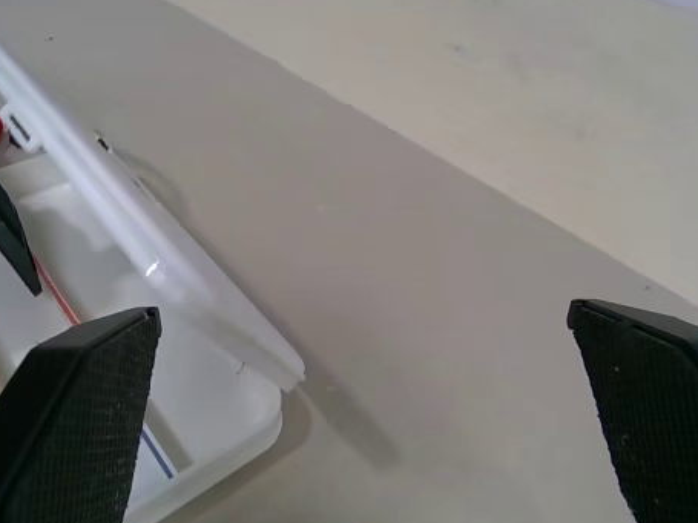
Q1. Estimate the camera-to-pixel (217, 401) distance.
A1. That's 217 millimetres.

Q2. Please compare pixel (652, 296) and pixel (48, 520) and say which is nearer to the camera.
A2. Going with pixel (48, 520).

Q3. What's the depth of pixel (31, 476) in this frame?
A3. 58 millimetres, roughly.

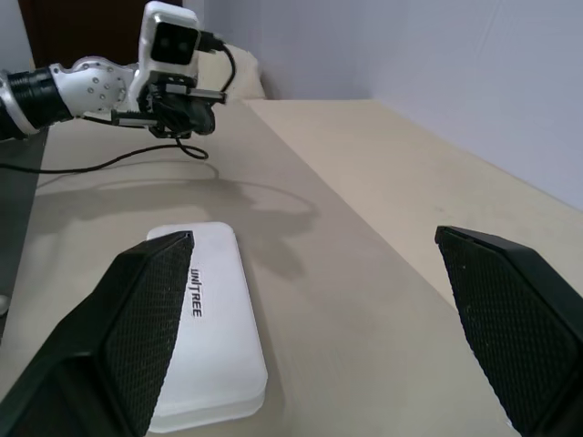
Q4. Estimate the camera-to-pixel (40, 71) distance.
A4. That's 364 millimetres.

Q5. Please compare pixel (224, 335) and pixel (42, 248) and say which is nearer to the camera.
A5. Going with pixel (224, 335).

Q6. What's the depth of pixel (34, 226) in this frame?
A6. 363 millimetres, roughly.

